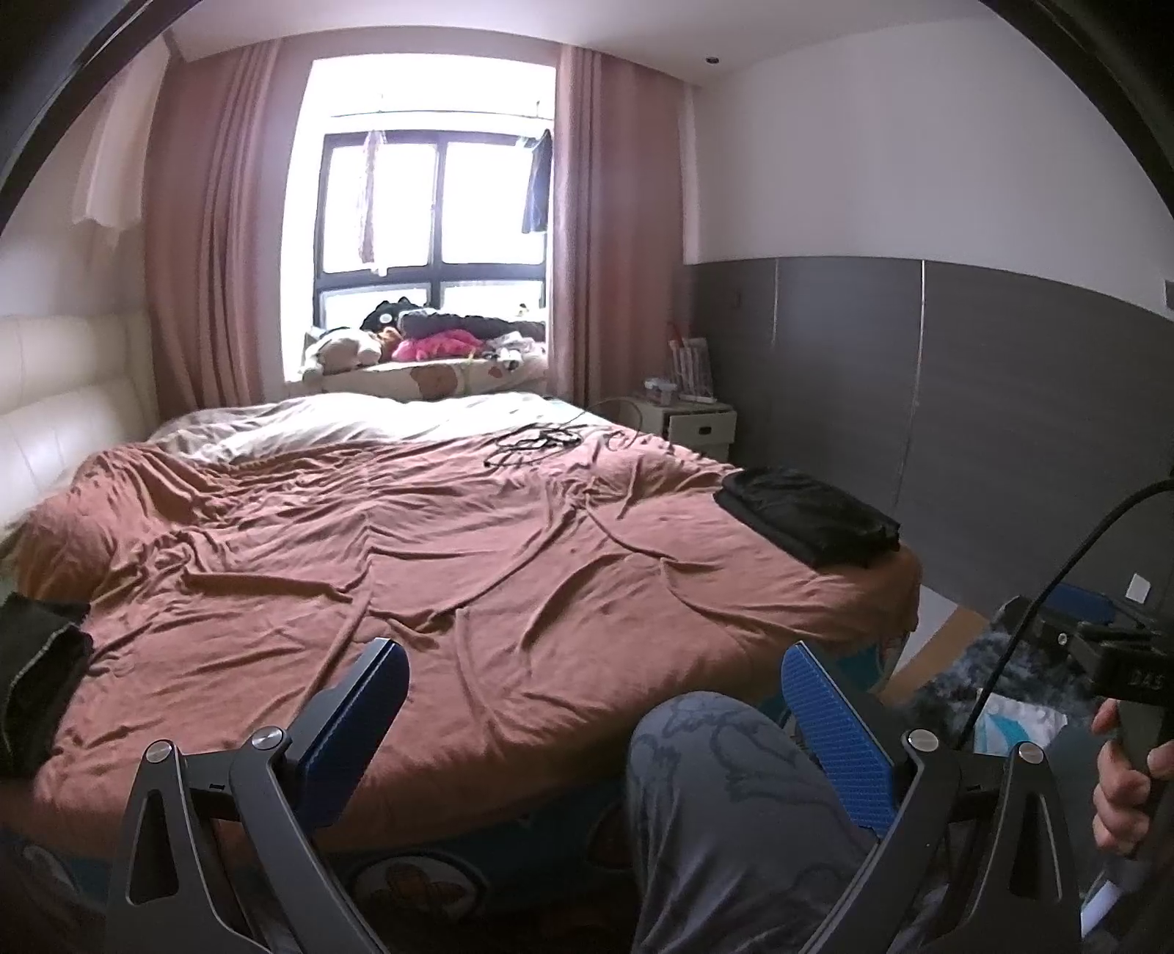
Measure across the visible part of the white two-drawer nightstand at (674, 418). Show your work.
Physical size ~ 56.2 cm
Edge pixels: (617, 402), (733, 435)
Apparent size = sqrt((733 - 617)**2 + (435 - 402)**2) = 121 px
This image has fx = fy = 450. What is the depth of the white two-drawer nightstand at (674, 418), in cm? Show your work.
Distance from the camera = focal length * physical size / apparent size = 450 * 56.2 / 121 = 209.0 cm
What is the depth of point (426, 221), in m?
1.971
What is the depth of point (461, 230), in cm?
209.5
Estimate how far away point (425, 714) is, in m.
0.374
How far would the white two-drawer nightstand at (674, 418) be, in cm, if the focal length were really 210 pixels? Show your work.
Distance from the camera = focal length * physical size / apparent size = 210 * 56.2 / 121 = 97.5 cm
